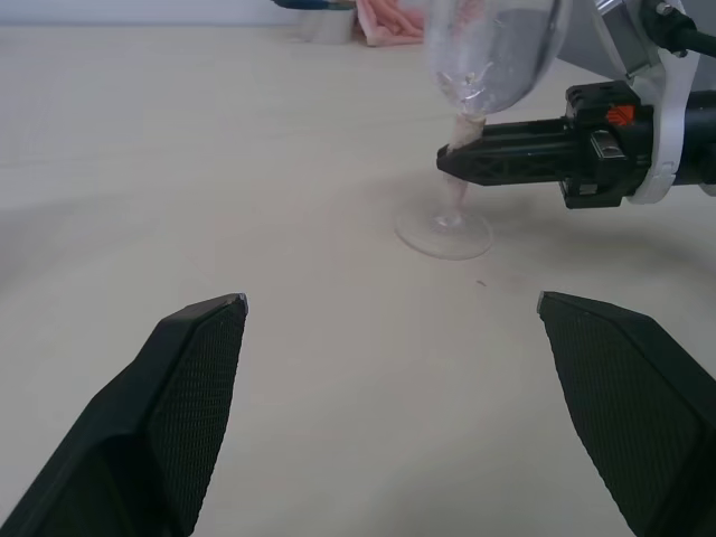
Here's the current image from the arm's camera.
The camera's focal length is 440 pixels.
Question: Is the point at 681,54 more in the foreground than the point at 421,213?
Answer: yep

Question: How far back from the lens is the point at 590,204? A rough figure will do.
Answer: 249 millimeters

Question: So is the point at 628,363 further from the camera than 200 millimeters, would you say?
Answer: nope

Question: Is the point at 642,351 nearer than 100 millimeters to the camera or not?
Answer: yep

